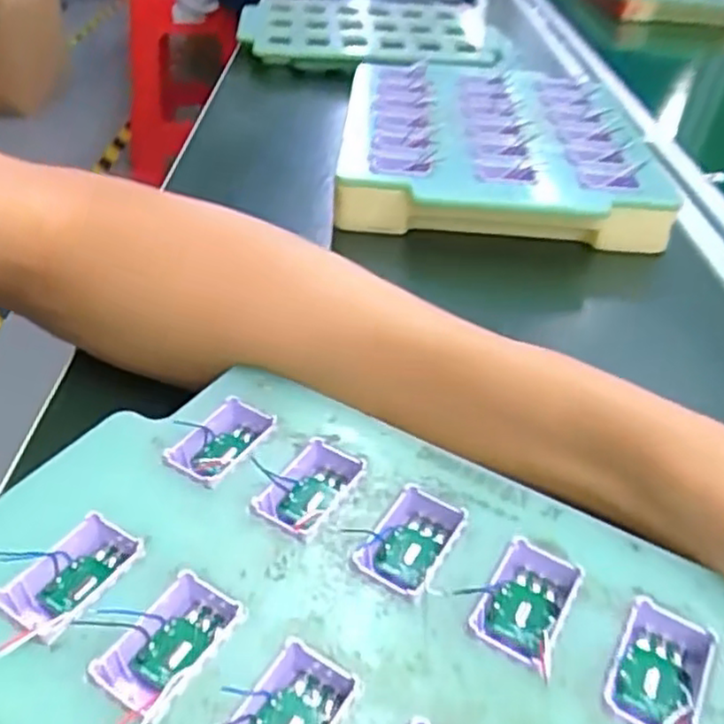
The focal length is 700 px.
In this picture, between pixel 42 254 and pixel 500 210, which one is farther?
pixel 500 210

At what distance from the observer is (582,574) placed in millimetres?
174

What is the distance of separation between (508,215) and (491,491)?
203mm

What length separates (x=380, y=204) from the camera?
14.18 inches

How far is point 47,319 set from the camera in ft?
0.827

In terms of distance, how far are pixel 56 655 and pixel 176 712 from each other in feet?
0.101

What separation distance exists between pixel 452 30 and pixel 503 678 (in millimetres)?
640

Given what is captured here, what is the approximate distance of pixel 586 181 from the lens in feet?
1.219

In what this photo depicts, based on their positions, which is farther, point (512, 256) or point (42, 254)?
point (512, 256)

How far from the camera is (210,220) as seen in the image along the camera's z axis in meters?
0.255

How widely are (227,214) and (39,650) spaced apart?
15.6 centimetres

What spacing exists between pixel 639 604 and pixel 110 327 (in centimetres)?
19.4

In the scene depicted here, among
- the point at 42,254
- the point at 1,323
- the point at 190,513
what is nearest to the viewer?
the point at 190,513

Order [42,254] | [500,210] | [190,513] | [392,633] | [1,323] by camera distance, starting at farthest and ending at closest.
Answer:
[1,323], [500,210], [42,254], [190,513], [392,633]

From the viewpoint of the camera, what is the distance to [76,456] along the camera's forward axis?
19.7cm

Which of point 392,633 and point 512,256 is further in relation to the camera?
point 512,256

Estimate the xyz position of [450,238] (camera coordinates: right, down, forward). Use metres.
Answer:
(0.049, -0.068, 0.381)

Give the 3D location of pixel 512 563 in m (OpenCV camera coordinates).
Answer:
(0.040, 0.054, 0.186)

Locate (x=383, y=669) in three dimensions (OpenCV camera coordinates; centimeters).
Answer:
(0.5, 6.9, 15.5)

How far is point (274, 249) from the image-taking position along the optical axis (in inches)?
9.71

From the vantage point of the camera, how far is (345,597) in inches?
6.63

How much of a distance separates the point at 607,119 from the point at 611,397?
295 mm

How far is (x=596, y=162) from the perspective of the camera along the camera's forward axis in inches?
15.35
